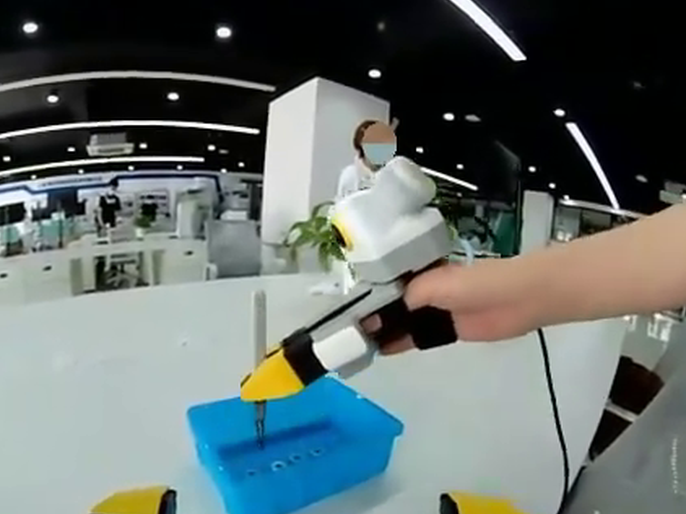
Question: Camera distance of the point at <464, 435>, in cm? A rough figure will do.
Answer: 35 centimetres

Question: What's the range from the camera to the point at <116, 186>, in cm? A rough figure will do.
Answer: 407 centimetres

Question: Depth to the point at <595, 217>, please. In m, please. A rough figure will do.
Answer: 4.40 metres

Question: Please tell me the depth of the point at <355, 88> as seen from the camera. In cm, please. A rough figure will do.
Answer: 315 centimetres

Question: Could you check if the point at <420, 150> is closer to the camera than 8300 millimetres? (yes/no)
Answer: yes

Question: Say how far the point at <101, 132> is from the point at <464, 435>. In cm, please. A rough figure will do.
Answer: 547 centimetres

